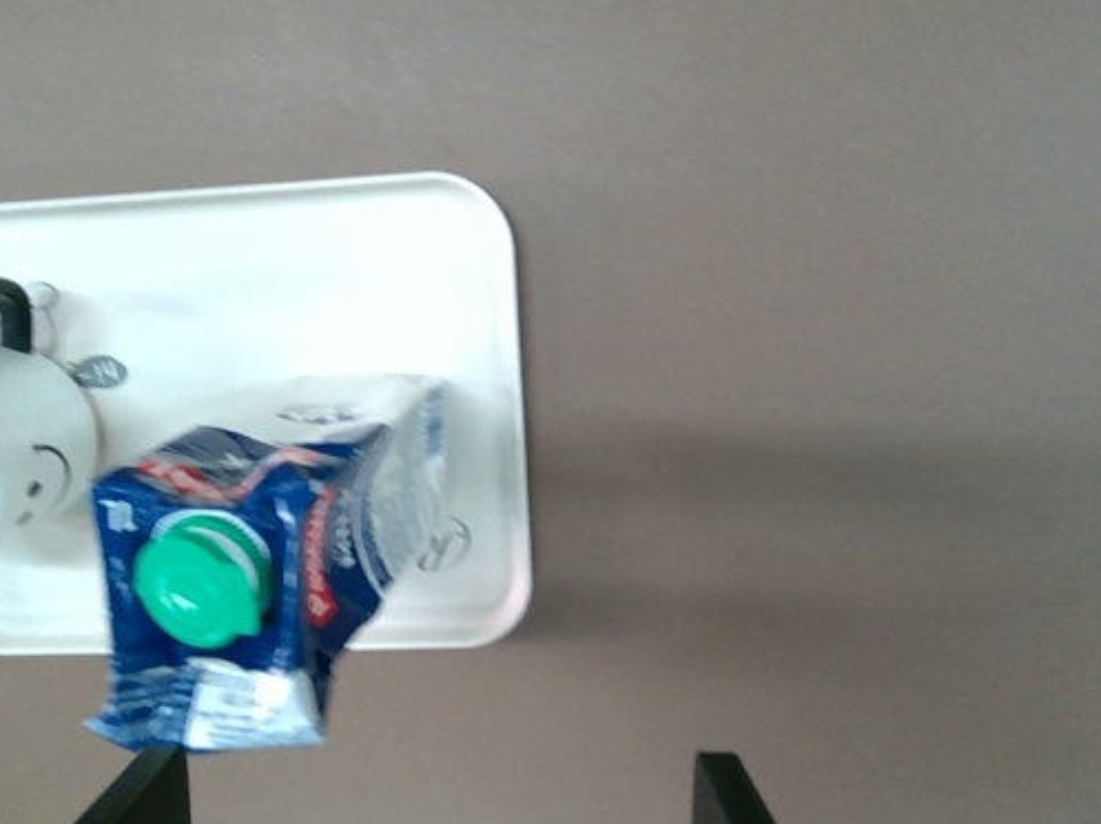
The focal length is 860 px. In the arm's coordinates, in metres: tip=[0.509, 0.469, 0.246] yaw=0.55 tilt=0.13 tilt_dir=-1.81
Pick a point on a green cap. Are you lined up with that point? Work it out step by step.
Green cap: pixel (202, 568)
Where the gripper would land: (525, 482)
Gap right in the picture ≈ -0.069 m
Gap up in the picture ≈ 0.023 m (measured parallel to the ground, though from here the point appears below the landing spot)
Picture right, in the arm's axes = (cos(yaw), sin(yaw)) = (cos(0.55), sin(0.55)) = (0.853, 0.523)
Picture up, in the arm's axes = (-sin(yaw), cos(yaw)) = (-0.523, 0.853)
Move = gap right × picture right + gap up × picture up = -0.069 × (0.853, 0.523) + 0.023 × (-0.523, 0.853) = (-0.071, -0.016) m
New position = tip + move = (0.509, 0.469) + (-0.071, -0.016) = (0.438, 0.453) m
Length of the move = √((-0.071)² + (-0.016)²) = 0.073 m
Lined up (within 0.02 m)? 0.073 ≥ 0.02, so no
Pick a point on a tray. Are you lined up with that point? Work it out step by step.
Tray: pixel (198, 297)
Where the gripper would land: (525, 482)
Gap right in the picture ≈ -0.154 m
Gap up in the picture ≈ 0.086 m
Picture right, in the arm's axes = (cos(yaw), sin(yaw)) = (cos(0.55), sin(0.55)) = (0.853, 0.523)
Picture up, in the arm's axes = (-sin(yaw), cos(yaw)) = (-0.523, 0.853)
Move = gap right × picture right + gap up × picture up = -0.154 × (0.853, 0.523) + 0.086 × (-0.523, 0.853) = (-0.176, -0.007) m
New position = tip + move = (0.509, 0.469) + (-0.176, -0.007) = (0.333, 0.462) m
Length of the move = √((-0.176)² + (-0.007)²) = 0.176 m
Lined up (within 0.02 m)? 0.176 ≥ 0.02, so no
